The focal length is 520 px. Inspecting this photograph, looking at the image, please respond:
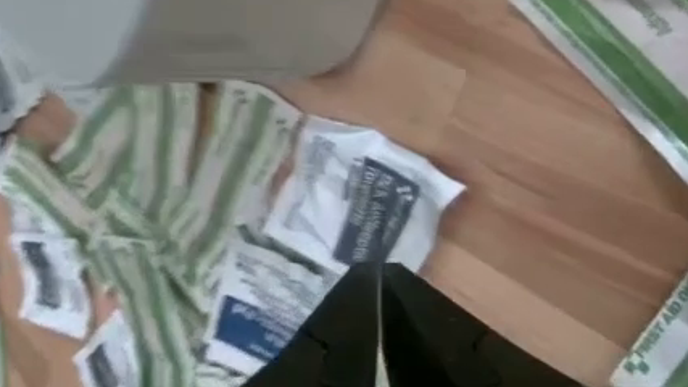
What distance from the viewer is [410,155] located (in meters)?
0.149

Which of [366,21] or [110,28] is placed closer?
[110,28]

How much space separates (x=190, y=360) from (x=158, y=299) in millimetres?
29

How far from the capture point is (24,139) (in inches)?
10.12

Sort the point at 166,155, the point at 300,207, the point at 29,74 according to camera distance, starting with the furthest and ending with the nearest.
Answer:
the point at 29,74 > the point at 166,155 > the point at 300,207

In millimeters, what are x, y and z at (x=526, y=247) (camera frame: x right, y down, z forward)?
(47, 14, 135)

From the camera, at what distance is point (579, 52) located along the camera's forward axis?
4.86 inches

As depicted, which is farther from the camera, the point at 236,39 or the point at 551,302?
the point at 551,302

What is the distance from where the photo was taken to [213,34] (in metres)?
0.105

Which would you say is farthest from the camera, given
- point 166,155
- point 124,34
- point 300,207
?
point 166,155

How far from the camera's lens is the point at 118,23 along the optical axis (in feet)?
0.292

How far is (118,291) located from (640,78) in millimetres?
214

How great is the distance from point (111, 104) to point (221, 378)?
0.400 ft

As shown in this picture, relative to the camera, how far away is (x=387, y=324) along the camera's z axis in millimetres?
95

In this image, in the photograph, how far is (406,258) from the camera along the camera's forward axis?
0.504 feet

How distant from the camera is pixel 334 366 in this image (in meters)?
0.063

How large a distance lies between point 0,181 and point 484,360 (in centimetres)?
26.9

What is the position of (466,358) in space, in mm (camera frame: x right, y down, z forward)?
(15, 21, 66)

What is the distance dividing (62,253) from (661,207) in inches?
9.81

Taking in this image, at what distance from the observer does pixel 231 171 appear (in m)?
0.188

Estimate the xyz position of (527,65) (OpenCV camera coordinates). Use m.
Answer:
(0.046, -0.032, 0.130)

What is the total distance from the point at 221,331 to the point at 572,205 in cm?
13.3

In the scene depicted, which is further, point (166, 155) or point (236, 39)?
point (166, 155)
